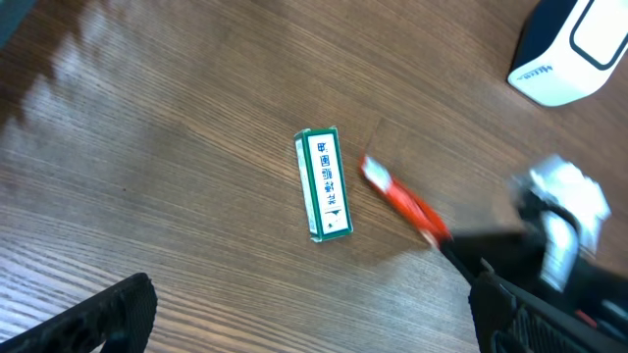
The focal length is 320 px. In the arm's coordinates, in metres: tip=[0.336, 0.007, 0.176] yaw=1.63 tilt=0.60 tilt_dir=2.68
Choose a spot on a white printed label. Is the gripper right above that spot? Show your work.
White printed label: at (324, 153)
Where the gripper would land: (242, 227)
Offset right in the picture ~ 0.064 m
Offset up in the picture ~ 0.064 m
Picture right, in the arm's axes = (cos(yaw), sin(yaw)) = (cos(1.63), sin(1.63)) = (-0.059, 0.998)
Picture up, in the arm's axes = (-sin(yaw), cos(yaw)) = (-0.998, -0.059)
Move = offset right * picture right + offset up * picture up = 0.064 * (-0.059, 0.998) + 0.064 * (-0.998, -0.059) = (-0.068, 0.060) m
Goal = tip + move = (0.336, 0.007) + (-0.068, 0.060) = (0.268, 0.067) m
Length of the move = sqrt((-0.068)**2 + 0.060**2) = 0.091 m
Lined up (within 0.02 m)? 0.091 >= 0.02, so no
